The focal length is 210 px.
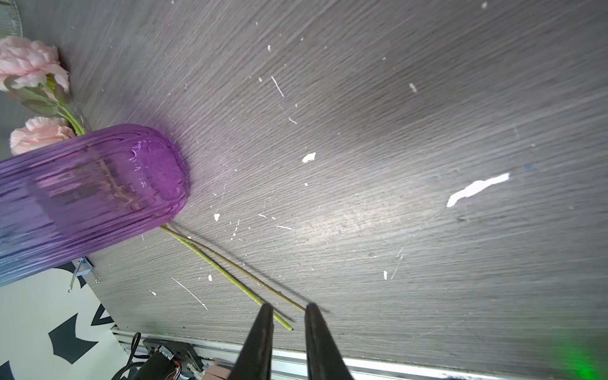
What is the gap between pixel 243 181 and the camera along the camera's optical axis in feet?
0.699

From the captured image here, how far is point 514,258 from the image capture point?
0.138 m

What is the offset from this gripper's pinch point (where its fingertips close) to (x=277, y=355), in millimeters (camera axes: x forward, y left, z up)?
(203, 20, -164)

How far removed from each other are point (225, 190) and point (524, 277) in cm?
24.8

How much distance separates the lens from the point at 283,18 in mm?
146

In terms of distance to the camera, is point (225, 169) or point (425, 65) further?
point (225, 169)

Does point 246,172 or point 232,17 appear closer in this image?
point 232,17

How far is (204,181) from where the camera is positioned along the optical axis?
0.237 m

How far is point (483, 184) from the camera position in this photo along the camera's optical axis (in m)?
0.131

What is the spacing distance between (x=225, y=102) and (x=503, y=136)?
0.198m

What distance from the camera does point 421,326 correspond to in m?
0.185

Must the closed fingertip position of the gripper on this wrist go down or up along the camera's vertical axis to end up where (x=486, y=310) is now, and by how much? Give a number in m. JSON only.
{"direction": "down", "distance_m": 0.032}

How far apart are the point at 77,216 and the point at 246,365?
0.202 m

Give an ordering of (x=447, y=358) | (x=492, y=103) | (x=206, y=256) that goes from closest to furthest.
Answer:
(x=492, y=103) < (x=447, y=358) < (x=206, y=256)

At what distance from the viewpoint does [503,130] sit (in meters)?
0.119

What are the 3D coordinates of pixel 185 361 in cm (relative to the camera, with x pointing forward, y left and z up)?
(42.8, 21.6, -32.2)

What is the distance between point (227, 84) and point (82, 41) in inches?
8.05

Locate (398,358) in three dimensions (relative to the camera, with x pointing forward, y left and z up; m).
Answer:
(0.209, -0.105, -0.154)

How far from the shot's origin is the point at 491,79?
11.4 cm

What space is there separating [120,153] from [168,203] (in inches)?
2.39

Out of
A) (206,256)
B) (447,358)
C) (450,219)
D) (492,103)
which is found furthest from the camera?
(206,256)

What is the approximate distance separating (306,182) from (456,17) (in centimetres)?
13.0

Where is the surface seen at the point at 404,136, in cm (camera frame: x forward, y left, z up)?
(14.0, -7.5, 3.4)

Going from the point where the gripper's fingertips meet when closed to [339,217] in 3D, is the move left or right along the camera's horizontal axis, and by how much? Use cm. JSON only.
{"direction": "right", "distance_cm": 4.2}

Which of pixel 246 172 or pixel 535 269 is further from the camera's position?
pixel 246 172

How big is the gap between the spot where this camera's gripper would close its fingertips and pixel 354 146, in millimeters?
113

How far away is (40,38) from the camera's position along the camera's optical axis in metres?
0.269
